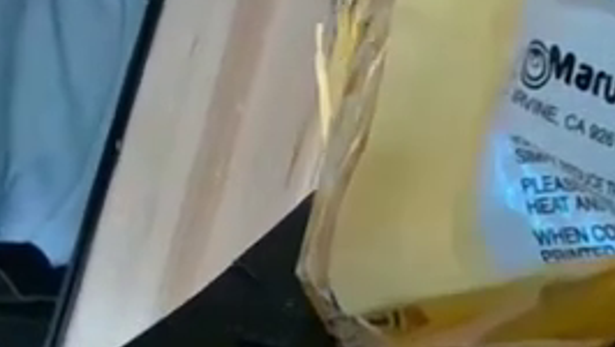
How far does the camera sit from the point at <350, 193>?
6.5cm

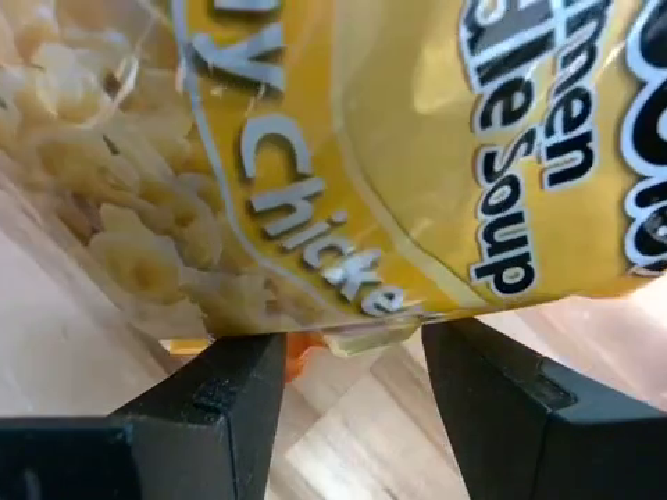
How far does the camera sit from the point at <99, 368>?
11.3cm

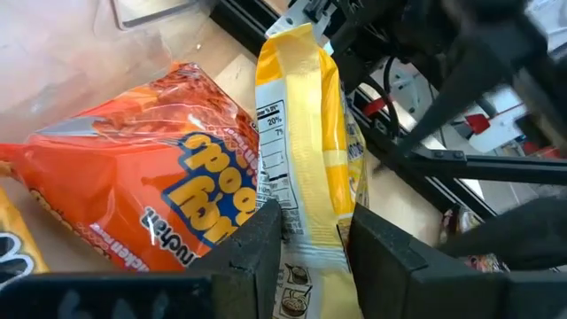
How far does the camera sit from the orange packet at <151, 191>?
11.7cm

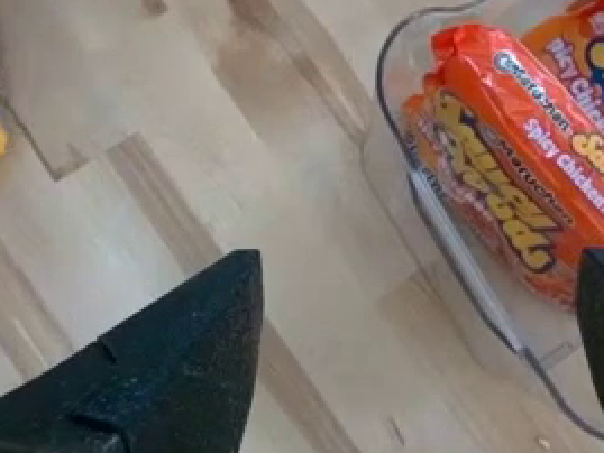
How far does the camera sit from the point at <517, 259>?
29.3cm

